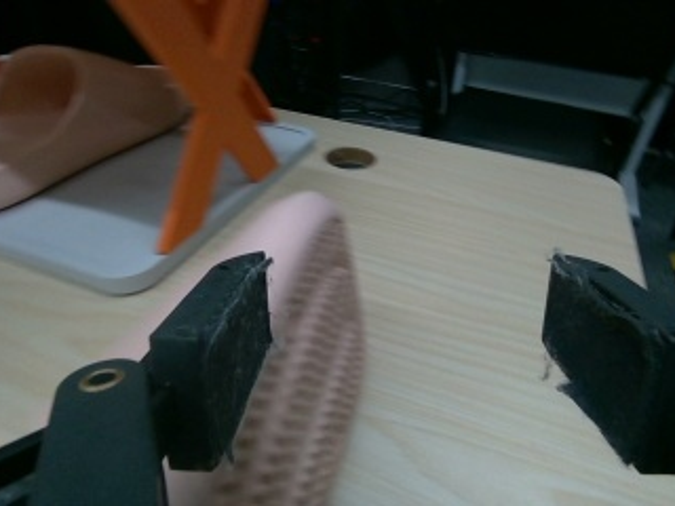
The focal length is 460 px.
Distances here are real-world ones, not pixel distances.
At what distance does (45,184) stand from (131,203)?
7.0 centimetres

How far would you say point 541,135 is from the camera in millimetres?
1027

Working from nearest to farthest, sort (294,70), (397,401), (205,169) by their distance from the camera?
(397,401) < (205,169) < (294,70)

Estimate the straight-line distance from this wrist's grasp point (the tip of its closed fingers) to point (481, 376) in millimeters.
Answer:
148

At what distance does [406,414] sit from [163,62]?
21.6 centimetres

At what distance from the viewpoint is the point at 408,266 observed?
307mm

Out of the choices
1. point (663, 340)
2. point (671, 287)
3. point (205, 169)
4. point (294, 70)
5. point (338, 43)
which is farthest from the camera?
point (294, 70)

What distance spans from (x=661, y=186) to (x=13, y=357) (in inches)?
81.99

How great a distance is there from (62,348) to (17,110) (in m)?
0.255

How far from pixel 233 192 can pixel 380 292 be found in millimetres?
144

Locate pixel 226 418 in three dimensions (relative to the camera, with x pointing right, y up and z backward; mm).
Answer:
(-18, -27, -76)

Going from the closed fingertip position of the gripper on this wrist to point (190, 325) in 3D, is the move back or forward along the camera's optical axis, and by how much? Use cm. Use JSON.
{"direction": "back", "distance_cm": 4.1}

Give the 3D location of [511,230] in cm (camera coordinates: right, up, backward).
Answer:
(13.4, 1.7, -34.5)

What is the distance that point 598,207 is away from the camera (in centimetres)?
37.9

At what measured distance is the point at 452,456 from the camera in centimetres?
19.9

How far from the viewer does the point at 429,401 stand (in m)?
0.221

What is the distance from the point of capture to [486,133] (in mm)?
1033

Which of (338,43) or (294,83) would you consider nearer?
(338,43)

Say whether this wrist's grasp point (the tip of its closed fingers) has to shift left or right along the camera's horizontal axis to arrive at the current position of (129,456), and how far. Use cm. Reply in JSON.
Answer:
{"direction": "left", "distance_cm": 3.9}

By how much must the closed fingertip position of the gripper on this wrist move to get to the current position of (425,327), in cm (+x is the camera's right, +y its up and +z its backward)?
(3.5, -3.7, -15.0)

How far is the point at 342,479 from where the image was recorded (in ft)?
0.624

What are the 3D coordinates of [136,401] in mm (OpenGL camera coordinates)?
(-26, -19, -60)

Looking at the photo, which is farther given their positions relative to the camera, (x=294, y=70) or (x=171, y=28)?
(x=294, y=70)

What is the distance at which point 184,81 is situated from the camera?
0.852 feet

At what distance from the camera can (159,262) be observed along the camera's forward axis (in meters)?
0.280

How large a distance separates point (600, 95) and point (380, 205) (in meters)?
1.544

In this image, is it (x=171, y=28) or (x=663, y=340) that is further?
(x=171, y=28)
